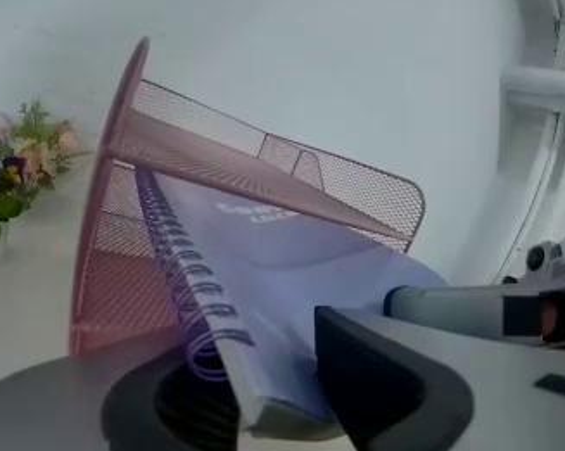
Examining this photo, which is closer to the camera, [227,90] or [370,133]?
[227,90]

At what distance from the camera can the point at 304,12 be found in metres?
0.53

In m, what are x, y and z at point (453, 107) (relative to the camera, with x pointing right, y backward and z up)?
(0.802, -1.002, 0.521)

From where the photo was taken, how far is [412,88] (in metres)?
0.82

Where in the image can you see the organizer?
(109, 247)

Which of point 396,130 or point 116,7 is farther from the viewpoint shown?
point 396,130

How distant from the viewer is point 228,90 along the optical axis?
537 mm

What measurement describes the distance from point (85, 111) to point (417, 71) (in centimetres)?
104.4

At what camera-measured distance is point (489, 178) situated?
5.025ft

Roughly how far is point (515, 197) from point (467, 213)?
474mm

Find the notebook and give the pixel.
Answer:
(296,272)

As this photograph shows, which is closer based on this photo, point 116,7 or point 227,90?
point 116,7

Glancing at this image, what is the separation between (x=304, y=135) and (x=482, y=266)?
172.0cm

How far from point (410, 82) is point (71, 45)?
3.330ft

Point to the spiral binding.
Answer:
(190, 301)

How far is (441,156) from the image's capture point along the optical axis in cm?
108.6

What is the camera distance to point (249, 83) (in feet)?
1.82

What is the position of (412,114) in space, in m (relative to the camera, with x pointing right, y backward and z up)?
(0.499, -0.874, 0.410)

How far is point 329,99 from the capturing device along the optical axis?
2.216 ft

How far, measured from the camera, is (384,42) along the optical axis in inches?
26.88
